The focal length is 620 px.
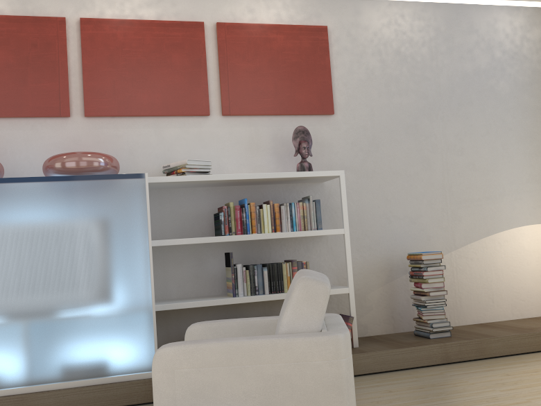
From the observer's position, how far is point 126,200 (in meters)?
4.19

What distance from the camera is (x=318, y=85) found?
5.39 m

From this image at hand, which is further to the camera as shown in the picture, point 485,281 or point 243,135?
point 485,281

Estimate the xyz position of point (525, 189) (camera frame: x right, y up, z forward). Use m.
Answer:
(2.44, 0.13, 5.96)

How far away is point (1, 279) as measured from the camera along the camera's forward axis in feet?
12.8

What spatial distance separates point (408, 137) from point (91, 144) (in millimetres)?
2796

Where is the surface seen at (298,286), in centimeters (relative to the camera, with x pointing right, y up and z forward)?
(13, -40, 293)

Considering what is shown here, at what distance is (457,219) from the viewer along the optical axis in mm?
5715

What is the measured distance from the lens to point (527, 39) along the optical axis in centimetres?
613

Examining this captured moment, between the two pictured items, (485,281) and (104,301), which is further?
(485,281)

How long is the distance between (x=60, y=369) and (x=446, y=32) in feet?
14.7

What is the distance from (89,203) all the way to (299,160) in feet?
6.32

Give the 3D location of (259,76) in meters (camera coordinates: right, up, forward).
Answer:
(-0.09, 1.08, 5.23)

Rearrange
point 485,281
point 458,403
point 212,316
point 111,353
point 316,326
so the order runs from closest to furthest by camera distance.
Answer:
point 316,326, point 458,403, point 111,353, point 212,316, point 485,281

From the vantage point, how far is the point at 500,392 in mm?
3846

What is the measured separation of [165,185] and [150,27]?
1.34 metres

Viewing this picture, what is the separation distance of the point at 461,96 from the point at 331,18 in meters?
1.45

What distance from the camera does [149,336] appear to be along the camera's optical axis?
4.15 meters

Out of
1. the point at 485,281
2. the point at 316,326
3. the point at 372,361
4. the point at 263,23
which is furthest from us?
the point at 485,281

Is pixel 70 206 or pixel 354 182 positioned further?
pixel 354 182

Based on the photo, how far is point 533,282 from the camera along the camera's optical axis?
5.90 metres

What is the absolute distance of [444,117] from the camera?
5773mm

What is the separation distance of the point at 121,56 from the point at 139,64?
158mm
